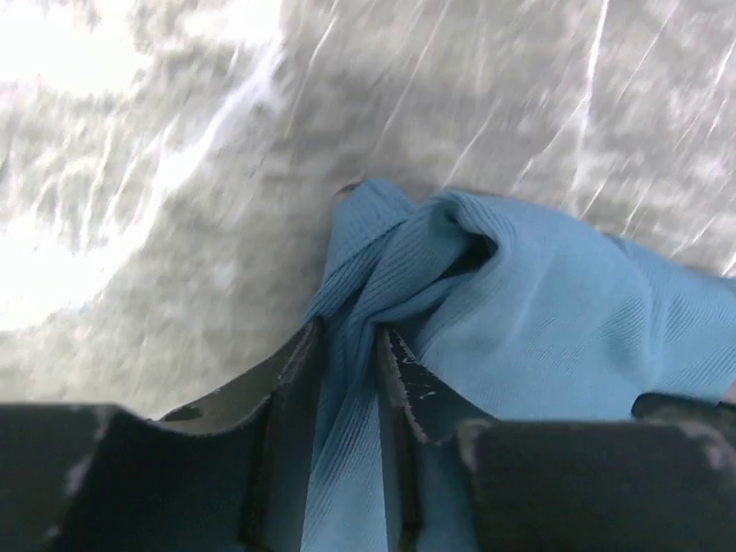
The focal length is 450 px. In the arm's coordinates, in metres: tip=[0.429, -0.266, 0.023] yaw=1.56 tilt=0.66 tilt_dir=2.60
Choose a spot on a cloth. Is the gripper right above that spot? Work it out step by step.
Cloth: at (547, 319)
Where the gripper would land: (348, 332)
Gap right in the image ≈ 0.077 m
Gap up in the image ≈ -0.003 m
Image right, in the arm's axes = (cos(yaw), sin(yaw)) = (cos(1.56), sin(1.56)) = (0.011, 1.000)
Image up, in the arm's axes = (-sin(yaw), cos(yaw)) = (-1.000, 0.011)
Move = gap right × image right + gap up × image up = 0.077 × (0.011, 1.000) + (-0.003) × (-1.000, 0.011) = (0.004, 0.077) m
Target = tip + move = (0.429, -0.266) + (0.004, 0.077) = (0.433, -0.189) m
Distance to move = √(0.004² + 0.077²) = 0.077 m
Lined up (within 0.02 m)? 0.077 ≥ 0.02, so no
